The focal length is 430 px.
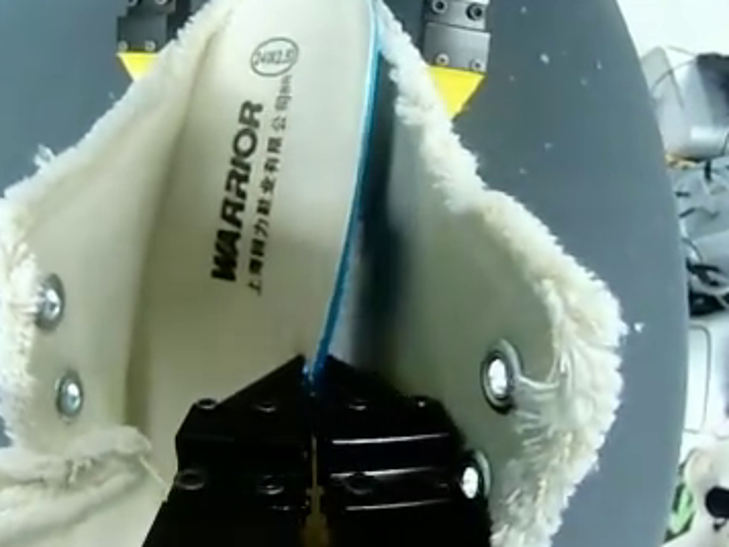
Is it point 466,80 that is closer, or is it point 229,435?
point 229,435

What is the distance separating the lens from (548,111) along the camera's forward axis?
0.546 ft

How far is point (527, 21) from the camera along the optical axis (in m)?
0.170

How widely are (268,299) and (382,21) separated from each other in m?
0.087

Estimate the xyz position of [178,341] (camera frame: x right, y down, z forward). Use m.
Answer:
(-0.052, 0.021, 0.113)

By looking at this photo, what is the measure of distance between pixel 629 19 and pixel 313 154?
4.773ft

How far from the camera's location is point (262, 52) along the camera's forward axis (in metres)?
0.112

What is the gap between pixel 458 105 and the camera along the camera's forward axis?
0.432ft

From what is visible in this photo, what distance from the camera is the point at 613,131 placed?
0.168 metres

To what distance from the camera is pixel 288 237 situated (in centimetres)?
11.3

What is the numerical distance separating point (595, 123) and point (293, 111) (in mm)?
140

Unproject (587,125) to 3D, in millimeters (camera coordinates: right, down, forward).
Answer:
(102, -62, 168)

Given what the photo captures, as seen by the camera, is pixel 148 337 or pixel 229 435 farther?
pixel 148 337

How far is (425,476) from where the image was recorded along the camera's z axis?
0.240ft

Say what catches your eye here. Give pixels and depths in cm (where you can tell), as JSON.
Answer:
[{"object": "shoe", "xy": [505, 301]}, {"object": "insole", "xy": [241, 221], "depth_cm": 11.4}]

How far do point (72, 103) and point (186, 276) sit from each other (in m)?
0.120

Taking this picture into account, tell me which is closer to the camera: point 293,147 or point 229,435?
point 229,435

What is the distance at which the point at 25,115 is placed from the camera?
151 millimetres
